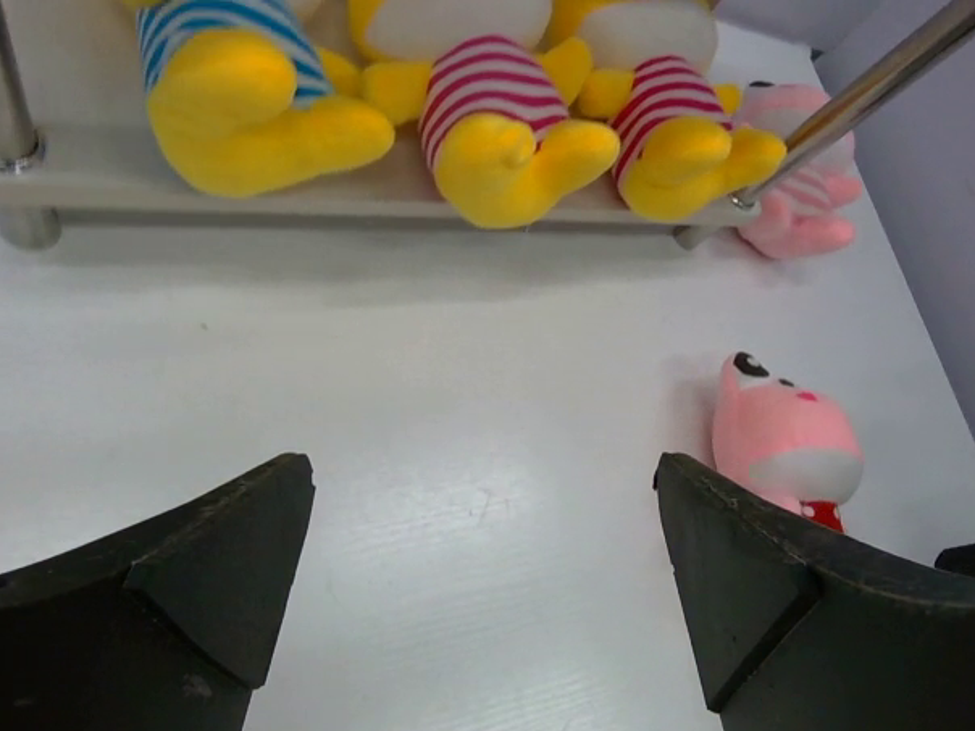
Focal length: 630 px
Does the shelf leg at x=13, y=141 appear on the left or right relative to the tool tip?

left

What is the projected distance from the fingertips to the shelf leg at x=13, y=141 along the approach direction, in inches? No need to be exact. Just the number.

6

